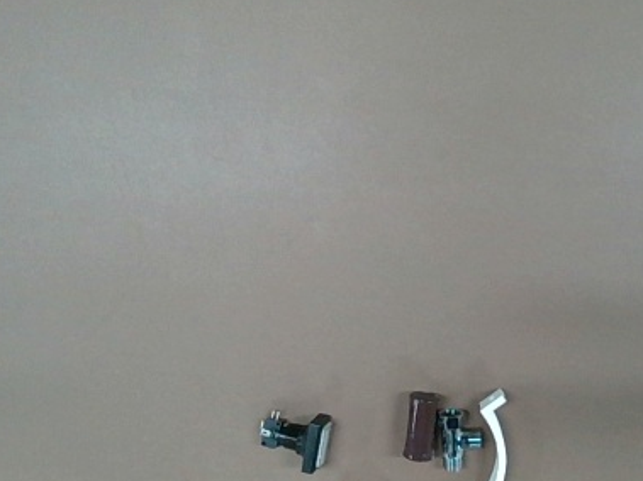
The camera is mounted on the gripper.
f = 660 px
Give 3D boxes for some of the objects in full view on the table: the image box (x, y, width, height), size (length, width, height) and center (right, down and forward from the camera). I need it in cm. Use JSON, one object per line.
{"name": "black metal connector", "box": [260, 410, 73, 64], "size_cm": [6.5, 4.7, 2.9], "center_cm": [-2.4, 18.9, 61.6]}

